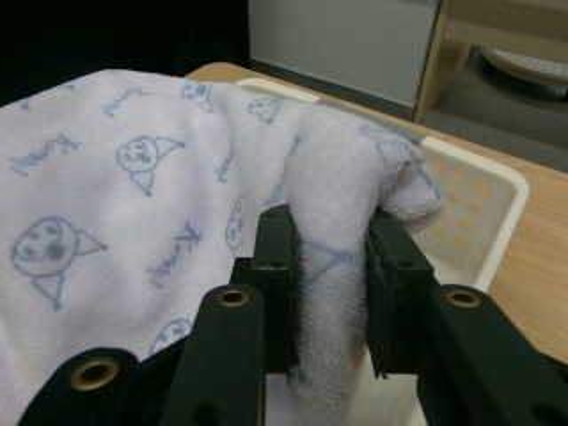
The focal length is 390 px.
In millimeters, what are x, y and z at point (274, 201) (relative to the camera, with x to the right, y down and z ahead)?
(-3, -3, 116)

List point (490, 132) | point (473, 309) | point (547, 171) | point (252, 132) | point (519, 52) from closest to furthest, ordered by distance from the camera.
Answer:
point (473, 309) → point (252, 132) → point (547, 171) → point (519, 52) → point (490, 132)

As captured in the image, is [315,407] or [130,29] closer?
[315,407]

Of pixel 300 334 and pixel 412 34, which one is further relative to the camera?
pixel 412 34

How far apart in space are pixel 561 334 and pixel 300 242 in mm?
227

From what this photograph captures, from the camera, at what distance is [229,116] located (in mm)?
164

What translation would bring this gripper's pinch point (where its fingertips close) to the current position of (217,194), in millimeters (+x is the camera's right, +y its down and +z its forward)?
(-36, -14, 36)

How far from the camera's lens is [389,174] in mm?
94

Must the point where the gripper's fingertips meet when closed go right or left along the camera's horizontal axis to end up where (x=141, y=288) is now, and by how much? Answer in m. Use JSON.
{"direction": "left", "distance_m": 0.056}

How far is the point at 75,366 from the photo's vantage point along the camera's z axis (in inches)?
2.22

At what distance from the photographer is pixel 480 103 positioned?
4.871ft

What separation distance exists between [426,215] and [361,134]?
0.103ft

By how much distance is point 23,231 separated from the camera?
11.3 cm

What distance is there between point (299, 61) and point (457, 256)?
1353 millimetres

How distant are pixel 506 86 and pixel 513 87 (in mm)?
28

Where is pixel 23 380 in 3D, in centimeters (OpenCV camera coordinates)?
(-7.2, 4.7, 10.8)

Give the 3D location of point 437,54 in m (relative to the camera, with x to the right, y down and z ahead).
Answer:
(0.493, -0.510, 1.223)

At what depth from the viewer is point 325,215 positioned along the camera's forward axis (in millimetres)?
90

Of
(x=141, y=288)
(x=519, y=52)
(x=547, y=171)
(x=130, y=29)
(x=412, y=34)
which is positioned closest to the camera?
(x=141, y=288)

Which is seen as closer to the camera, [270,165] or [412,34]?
[270,165]

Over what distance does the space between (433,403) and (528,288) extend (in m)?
0.23

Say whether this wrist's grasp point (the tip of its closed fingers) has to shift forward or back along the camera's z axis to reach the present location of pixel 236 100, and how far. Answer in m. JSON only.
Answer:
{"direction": "forward", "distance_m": 0.057}

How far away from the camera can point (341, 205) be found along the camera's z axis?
8.9 centimetres

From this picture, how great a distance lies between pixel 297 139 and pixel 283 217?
3.5cm

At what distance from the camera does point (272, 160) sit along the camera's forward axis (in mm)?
127

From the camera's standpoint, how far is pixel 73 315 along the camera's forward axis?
0.367ft

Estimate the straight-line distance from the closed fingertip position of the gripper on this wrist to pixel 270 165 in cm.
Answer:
3.0
